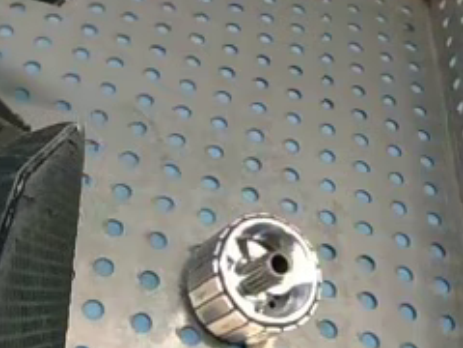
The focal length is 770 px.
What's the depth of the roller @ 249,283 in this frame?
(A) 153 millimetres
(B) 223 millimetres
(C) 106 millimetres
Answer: (B)
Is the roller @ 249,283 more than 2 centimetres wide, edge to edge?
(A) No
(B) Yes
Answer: (B)
